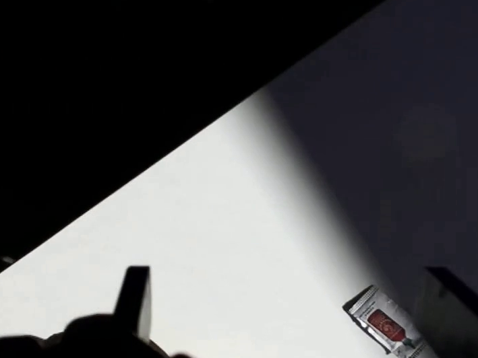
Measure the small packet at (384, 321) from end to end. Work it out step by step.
Actual span: about 7.9 cm
Edge pixels: (357, 295), (419, 354)
Apparent span = sqrt((419 - 357)^2 + (354 - 295)^2) = 86 px
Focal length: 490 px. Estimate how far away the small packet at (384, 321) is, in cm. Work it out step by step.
Distance from the camera = focal length * actual span / apparent span = 490 * 7.9 / 86 = 45.0 cm
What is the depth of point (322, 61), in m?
0.406
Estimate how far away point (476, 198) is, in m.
0.409
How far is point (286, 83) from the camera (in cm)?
41.7
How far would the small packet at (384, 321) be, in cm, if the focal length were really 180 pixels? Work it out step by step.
Distance from the camera = focal length * actual span / apparent span = 180 * 7.9 / 86 = 16.5 cm
